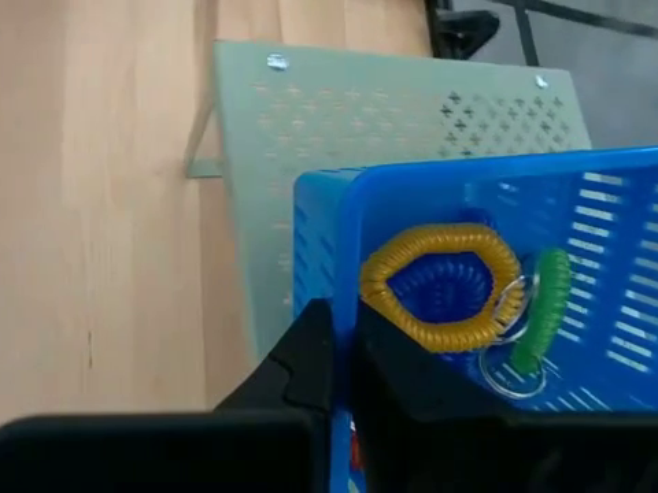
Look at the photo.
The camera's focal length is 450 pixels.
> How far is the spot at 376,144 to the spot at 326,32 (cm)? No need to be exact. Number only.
25
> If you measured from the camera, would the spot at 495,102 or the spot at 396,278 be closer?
spot at 396,278
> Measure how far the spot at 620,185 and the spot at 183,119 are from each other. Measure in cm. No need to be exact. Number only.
29
